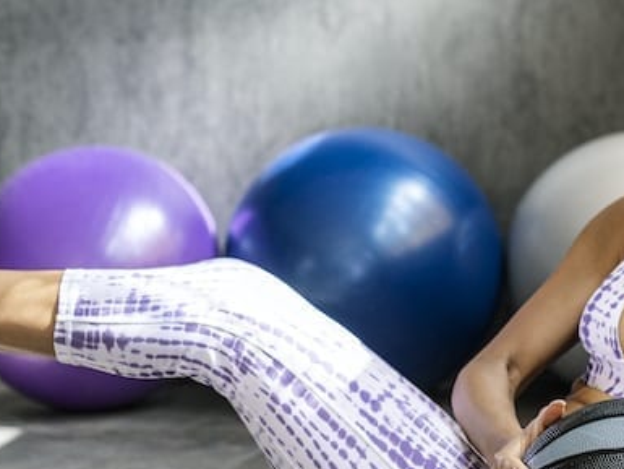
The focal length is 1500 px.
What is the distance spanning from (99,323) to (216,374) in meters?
0.16

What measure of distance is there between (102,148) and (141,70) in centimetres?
71

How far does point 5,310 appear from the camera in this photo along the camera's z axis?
6.40 feet

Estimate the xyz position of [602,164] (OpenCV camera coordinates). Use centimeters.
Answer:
(82, -20, 428)

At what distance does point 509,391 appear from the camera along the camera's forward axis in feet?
6.69

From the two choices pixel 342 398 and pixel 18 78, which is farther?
pixel 18 78

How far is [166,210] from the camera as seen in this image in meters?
4.22

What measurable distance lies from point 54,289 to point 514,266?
266cm

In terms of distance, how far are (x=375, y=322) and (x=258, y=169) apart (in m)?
1.18

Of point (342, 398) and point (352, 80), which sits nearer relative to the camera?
point (342, 398)

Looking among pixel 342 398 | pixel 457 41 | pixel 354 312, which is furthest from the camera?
pixel 457 41

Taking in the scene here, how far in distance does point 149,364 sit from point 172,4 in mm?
3291

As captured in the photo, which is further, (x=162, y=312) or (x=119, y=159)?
(x=119, y=159)

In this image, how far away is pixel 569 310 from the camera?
2.10 metres

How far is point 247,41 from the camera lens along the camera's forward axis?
5.05 metres

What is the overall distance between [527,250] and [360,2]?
3.81 ft

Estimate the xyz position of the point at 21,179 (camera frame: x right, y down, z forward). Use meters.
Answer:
(-0.83, -0.16, 4.27)

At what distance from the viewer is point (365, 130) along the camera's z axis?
14.5 feet

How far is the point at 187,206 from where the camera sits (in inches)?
169

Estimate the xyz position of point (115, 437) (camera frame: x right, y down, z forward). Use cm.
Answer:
(-53, 55, 403)

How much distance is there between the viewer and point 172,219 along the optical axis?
4219mm

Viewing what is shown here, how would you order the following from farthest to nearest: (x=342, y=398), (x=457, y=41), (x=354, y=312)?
(x=457, y=41) → (x=354, y=312) → (x=342, y=398)

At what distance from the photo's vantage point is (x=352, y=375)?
1.89m
